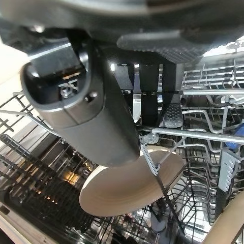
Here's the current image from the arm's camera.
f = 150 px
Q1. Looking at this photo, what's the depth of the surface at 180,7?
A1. 0.04 meters

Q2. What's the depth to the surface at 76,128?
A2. 0.06 meters

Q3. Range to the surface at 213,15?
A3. 0.04 meters

